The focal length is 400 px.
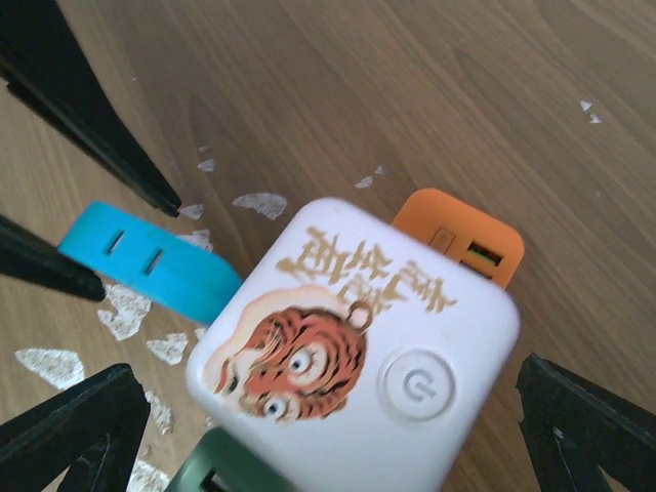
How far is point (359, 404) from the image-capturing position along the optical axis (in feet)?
0.254

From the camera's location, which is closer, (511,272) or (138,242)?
(138,242)

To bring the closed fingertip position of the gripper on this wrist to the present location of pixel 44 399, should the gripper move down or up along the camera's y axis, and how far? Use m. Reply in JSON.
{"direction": "down", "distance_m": 0.033}

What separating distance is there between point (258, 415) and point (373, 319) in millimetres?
30

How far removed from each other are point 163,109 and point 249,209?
87mm

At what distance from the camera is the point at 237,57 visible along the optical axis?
23.9 centimetres

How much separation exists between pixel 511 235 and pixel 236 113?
15.8 centimetres

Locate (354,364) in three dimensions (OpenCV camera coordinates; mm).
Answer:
(5, 23, 80)

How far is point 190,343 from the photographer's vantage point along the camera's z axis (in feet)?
0.582

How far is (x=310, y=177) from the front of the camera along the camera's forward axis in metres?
0.204

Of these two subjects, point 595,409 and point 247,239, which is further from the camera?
point 247,239

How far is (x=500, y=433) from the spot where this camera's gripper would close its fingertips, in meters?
0.097

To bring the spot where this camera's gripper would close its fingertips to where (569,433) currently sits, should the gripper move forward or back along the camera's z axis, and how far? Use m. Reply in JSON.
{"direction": "back", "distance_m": 0.020}

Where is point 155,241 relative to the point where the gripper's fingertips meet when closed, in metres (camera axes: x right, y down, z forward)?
(-0.044, -0.034, 0.004)

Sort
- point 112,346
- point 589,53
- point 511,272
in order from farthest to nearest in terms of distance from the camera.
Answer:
point 589,53 > point 112,346 > point 511,272

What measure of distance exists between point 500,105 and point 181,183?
0.570ft

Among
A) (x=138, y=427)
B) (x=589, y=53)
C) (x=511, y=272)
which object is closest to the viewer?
(x=138, y=427)

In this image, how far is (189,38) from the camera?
249mm

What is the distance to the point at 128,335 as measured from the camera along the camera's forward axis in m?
0.181

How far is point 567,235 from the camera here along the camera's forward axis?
0.183 m

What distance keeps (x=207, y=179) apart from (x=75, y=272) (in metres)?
0.109

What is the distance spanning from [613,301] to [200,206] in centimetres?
19.5

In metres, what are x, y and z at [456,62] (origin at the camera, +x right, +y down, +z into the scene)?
(0.072, -0.105, 0.226)

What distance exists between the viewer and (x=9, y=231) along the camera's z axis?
0.316 ft

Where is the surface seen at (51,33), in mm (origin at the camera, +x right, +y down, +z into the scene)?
(-63, -48, 89)

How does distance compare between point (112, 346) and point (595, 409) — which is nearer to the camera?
point (595, 409)

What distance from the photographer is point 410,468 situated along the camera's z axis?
2.91 inches
